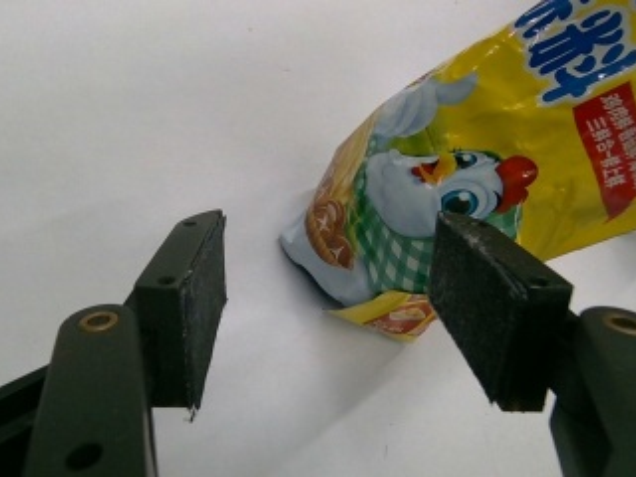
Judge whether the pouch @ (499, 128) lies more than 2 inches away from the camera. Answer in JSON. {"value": true}
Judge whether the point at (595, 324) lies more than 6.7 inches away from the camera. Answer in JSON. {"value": false}
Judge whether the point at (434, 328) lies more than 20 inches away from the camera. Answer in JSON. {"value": false}
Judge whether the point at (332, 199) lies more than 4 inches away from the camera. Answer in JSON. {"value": true}
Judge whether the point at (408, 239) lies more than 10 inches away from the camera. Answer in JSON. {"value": false}
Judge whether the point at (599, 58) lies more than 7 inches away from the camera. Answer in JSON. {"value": false}
